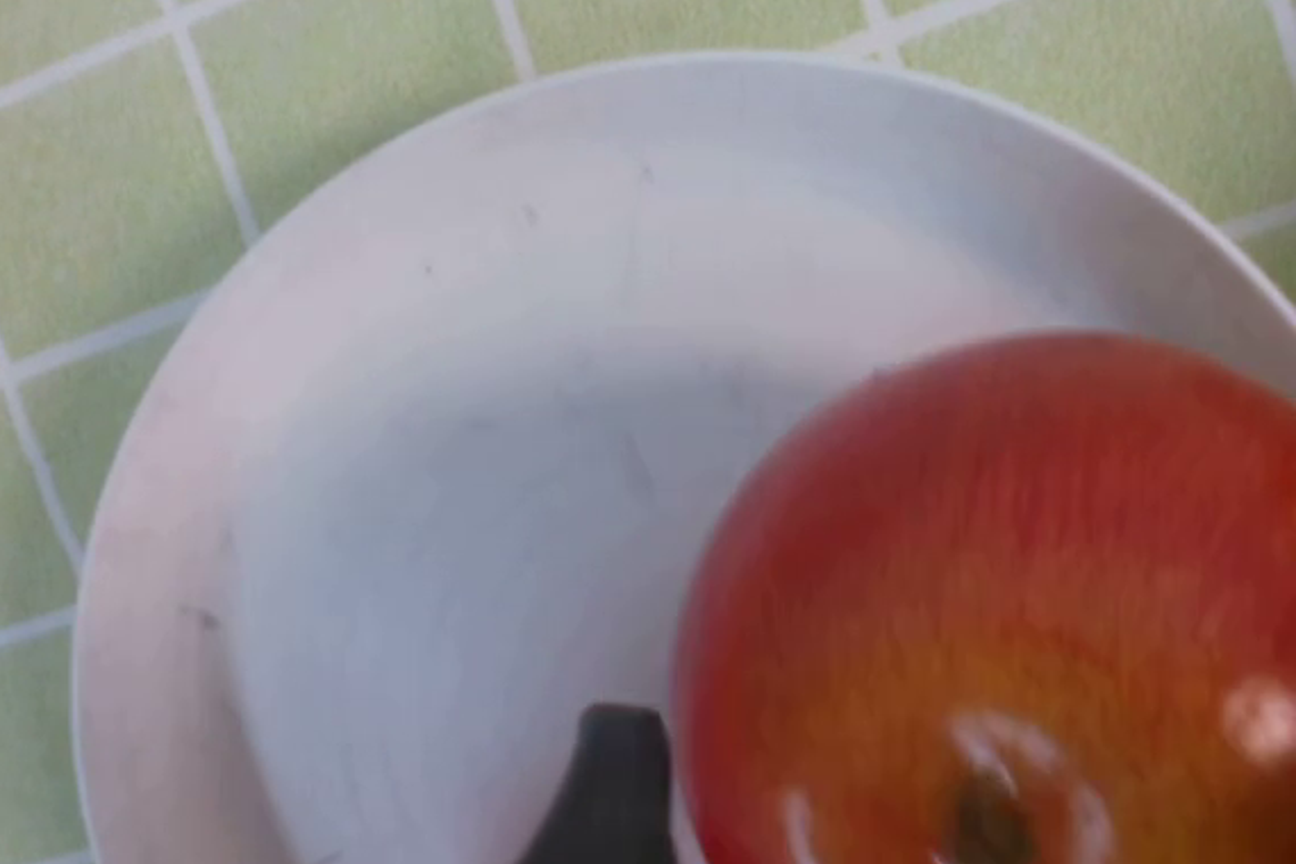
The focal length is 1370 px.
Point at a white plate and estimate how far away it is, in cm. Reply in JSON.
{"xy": [449, 433], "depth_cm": 20.7}
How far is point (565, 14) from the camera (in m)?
0.197
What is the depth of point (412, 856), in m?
0.220
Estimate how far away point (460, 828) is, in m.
0.217
